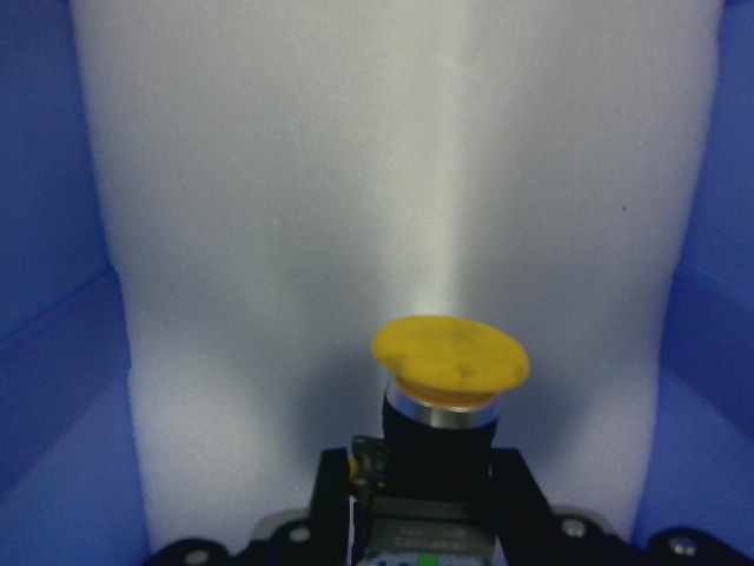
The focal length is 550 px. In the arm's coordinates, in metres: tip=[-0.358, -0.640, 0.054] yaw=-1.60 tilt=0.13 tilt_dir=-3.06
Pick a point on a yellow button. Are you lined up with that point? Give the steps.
Yellow button: pixel (445, 359)
Spot straight below the gripper: (419, 480)
Error right in the picture ≈ 0.007 m
Error up in the picture ≈ 0.041 m
Picture right, in the arm's axes = (cos(yaw), sin(yaw)) = (cos(-1.60), sin(-1.60)) = (-0.029, -1.000)
Picture up, in the arm's axes = (-sin(yaw), cos(yaw)) = (1.000, -0.029)
Move = error right × picture right + error up × picture up = 0.007 × (-0.029, -1.000) + 0.041 × (1.000, -0.029) = (0.041, -0.008) m
New position = tip + move = (-0.358, -0.640) + (0.041, -0.008) = (-0.317, -0.648) m
Length of the move = √(0.041² + (-0.008)²) = 0.042 m
Lined up (within 0.02 m)? 0.042 ≥ 0.02, so no
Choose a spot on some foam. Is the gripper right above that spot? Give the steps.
Foam: pixel (323, 171)
Spot straight below the gripper: (419, 480)
Error right in the picture ≈ -0.026 m
Error up in the picture ≈ 0.088 m
Picture right, in the arm's axes = (cos(yaw), sin(yaw)) = (cos(-1.60), sin(-1.60)) = (-0.029, -1.000)
Picture up, in the arm's axes = (-sin(yaw), cos(yaw)) = (1.000, -0.029)
Move = error right × picture right + error up × picture up = -0.026 × (-0.029, -1.000) + 0.088 × (1.000, -0.029) = (0.089, 0.023) m
New position = tip + move = (-0.358, -0.640) + (0.089, 0.023) = (-0.269, -0.617) m
Length of the move = √(0.089² + 0.023²) = 0.092 m
Lined up (within 0.02 m)? 0.092 ≥ 0.02, so no
